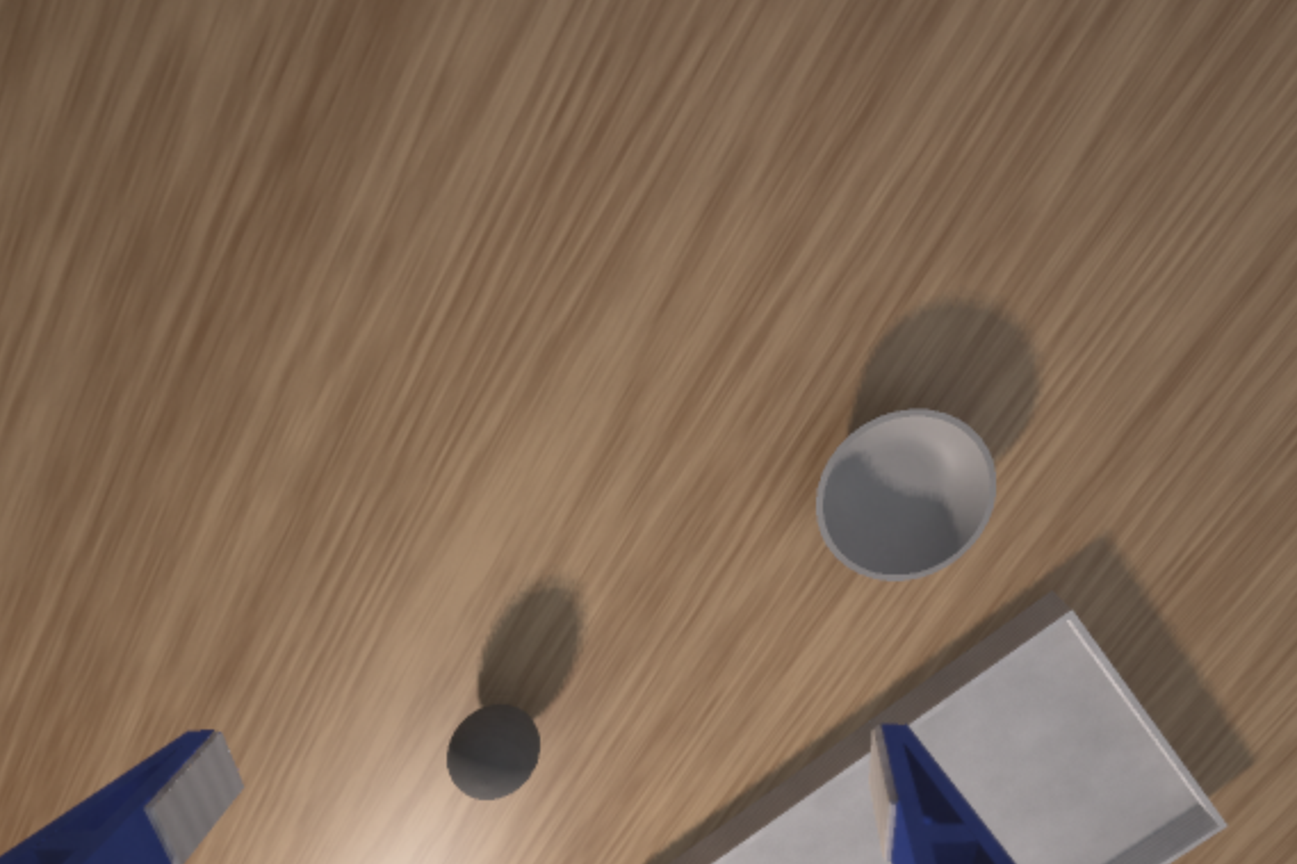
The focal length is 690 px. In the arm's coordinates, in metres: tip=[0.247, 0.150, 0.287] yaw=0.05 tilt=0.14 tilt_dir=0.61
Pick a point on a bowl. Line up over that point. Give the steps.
Bowl: at (906, 495)
Going straight down, the gripper lands at: (619, 422)
Error right in the image ~ 0.126 m
Error up in the image ~ -0.040 m
Image right, in the arm's axes = (cos(yaw), sin(yaw)) = (cos(0.05), sin(0.05)) = (0.999, 0.050)
Image up, in the arm's axes = (-sin(yaw), cos(yaw)) = (-0.050, 0.999)
Move = error right * image right + error up * image up = 0.126 * (0.999, 0.050) + (-0.040) * (-0.050, 0.999) = (0.128, -0.034) m
Goal = tip + move = (0.247, 0.150) + (0.128, -0.034) = (0.375, 0.116) m
Distance to move = sqrt(0.128**2 + (-0.034)**2) = 0.132 m
Lined up before the move (within 0.02 m)? 0.132 >= 0.02, so no
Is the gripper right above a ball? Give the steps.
Ball: at (493, 751)
Going straight down, the gripper lands at: (619, 422)
Error right in the image ~ -0.061 m
Error up in the image ~ -0.134 m
Image right, in the arm's axes = (cos(yaw), sin(yaw)) = (cos(0.05), sin(0.05)) = (0.999, 0.050)
Image up, in the arm's axes = (-sin(yaw), cos(yaw)) = (-0.050, 0.999)
Move = error right * image right + error up * image up = -0.061 * (0.999, 0.050) + (-0.134) * (-0.050, 0.999) = (-0.054, -0.137) m
Goal = tip + move = (0.247, 0.150) + (-0.054, -0.137) = (0.193, 0.013) m
Distance to move = sqrt((-0.054)**2 + (-0.137)**2) = 0.147 m
Lined up (within 0.02 m)? 0.147 >= 0.02, so no
